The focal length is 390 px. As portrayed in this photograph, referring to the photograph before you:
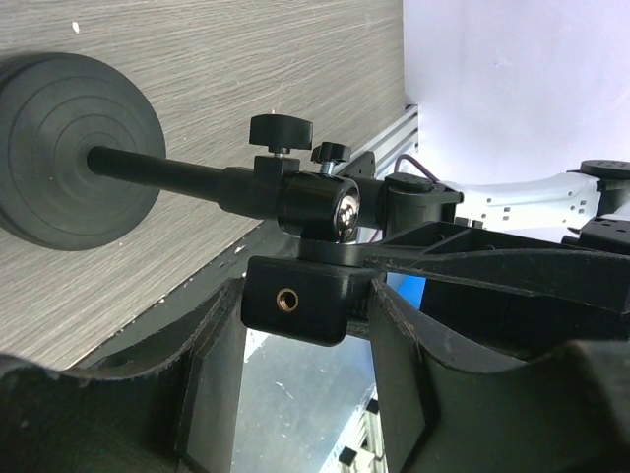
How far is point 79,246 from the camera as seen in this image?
0.229 m

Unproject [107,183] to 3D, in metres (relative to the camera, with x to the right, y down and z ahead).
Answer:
(-0.127, -0.033, 0.234)

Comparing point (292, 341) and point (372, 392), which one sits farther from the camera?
point (372, 392)

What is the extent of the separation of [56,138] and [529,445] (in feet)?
0.795

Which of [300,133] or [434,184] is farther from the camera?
[434,184]

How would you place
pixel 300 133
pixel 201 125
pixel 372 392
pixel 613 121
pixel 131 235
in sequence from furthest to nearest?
1. pixel 372 392
2. pixel 613 121
3. pixel 201 125
4. pixel 131 235
5. pixel 300 133

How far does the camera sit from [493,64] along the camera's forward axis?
602 mm

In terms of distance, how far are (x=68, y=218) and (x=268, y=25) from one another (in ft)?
0.808

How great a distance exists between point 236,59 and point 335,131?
0.594 ft

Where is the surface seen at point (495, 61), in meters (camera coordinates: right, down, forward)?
(0.281, -0.276, 0.598)

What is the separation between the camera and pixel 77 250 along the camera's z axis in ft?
0.755

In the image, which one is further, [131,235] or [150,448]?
[131,235]

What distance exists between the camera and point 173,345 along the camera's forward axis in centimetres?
8.2

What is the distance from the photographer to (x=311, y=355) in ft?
1.739

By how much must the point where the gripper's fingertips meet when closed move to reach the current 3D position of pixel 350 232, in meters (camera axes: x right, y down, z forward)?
(0.017, -0.021, 0.005)

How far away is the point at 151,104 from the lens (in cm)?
26.9

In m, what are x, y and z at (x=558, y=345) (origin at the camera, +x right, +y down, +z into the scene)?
(0.112, 0.049, 0.176)

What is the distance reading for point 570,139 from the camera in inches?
24.06

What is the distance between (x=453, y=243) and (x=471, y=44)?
0.532 m

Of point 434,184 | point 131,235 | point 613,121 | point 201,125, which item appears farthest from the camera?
point 613,121

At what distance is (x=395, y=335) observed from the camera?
0.097 meters

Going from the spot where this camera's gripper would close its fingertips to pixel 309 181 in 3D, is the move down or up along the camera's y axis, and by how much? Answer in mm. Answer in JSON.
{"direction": "up", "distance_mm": 40}

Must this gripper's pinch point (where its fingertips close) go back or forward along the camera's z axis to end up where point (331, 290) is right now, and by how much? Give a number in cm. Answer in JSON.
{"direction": "back", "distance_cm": 2.3}

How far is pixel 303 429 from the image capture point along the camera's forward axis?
54.9cm

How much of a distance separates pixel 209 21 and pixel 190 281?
0.682 ft

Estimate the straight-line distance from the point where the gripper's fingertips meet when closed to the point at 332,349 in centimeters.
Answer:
45.8

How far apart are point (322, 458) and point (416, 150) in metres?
0.573
